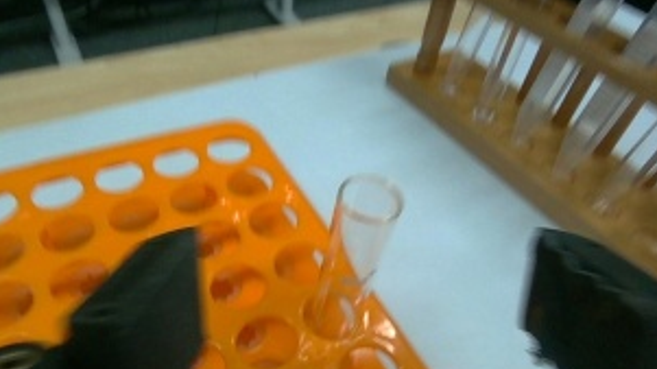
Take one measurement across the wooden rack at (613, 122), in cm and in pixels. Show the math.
Real span ≈ 8.2 cm
Endpoints: (557, 219), (645, 68)
Apparent span = √((645 − 557)² + (219 − 68)²) = 175 px
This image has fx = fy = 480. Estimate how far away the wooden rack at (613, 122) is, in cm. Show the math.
Depth = focal length × real span ÷ apparent span = 480 × 8.2 ÷ 175 = 22.5 cm
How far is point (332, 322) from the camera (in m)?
0.144
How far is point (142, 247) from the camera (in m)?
0.085
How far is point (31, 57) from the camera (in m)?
1.449
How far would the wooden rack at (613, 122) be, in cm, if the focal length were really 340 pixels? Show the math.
Depth = focal length × real span ÷ apparent span = 340 × 8.2 ÷ 175 = 15.9 cm
